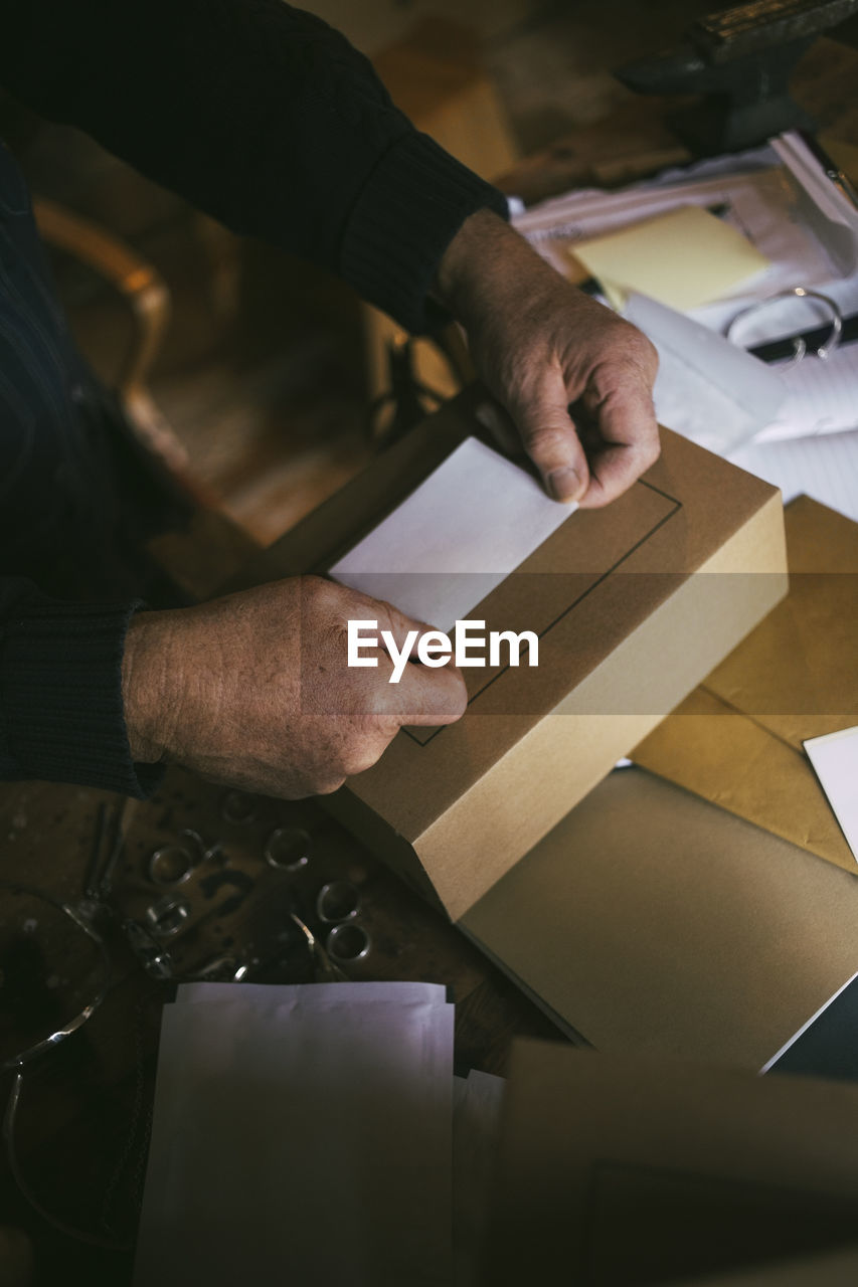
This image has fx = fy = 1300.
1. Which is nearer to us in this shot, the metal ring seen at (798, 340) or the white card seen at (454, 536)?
the white card
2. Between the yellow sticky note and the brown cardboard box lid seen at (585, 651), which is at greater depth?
the yellow sticky note
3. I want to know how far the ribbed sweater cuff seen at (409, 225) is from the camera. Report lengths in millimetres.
approximately 745 millimetres
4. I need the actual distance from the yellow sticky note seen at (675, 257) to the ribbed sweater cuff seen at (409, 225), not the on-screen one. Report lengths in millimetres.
approximately 203 millimetres
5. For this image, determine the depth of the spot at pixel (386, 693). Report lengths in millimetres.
approximately 598 millimetres
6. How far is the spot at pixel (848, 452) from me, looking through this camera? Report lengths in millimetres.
approximately 758 millimetres
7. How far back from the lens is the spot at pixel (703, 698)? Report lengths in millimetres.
approximately 681 millimetres
